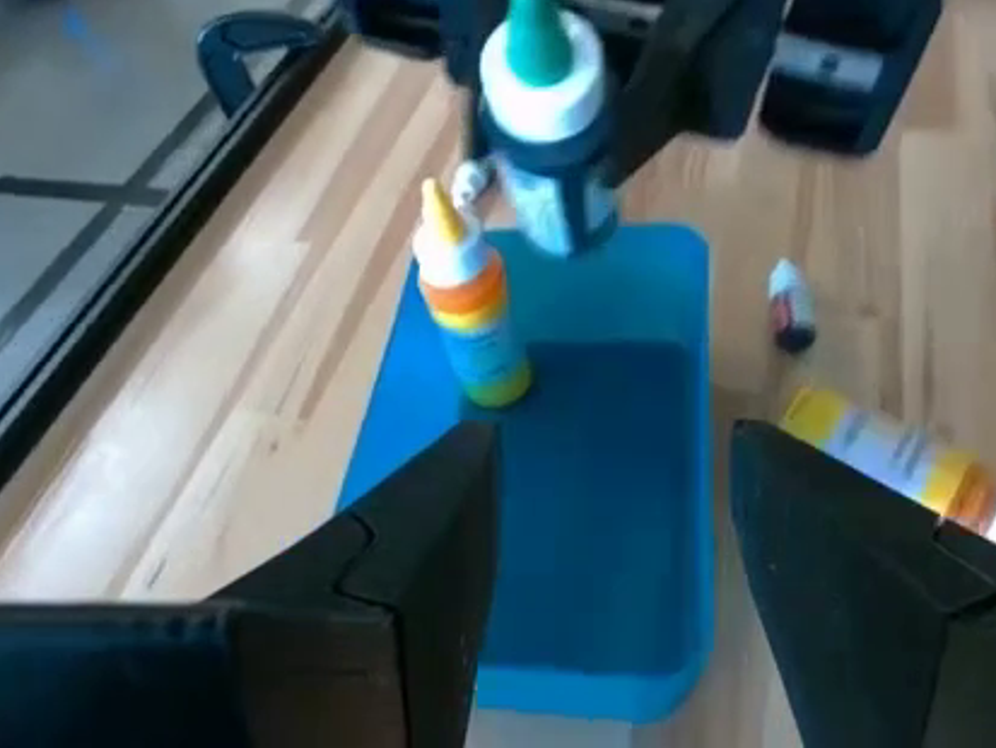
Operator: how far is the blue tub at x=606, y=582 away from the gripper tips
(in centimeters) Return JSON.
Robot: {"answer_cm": 20.5}
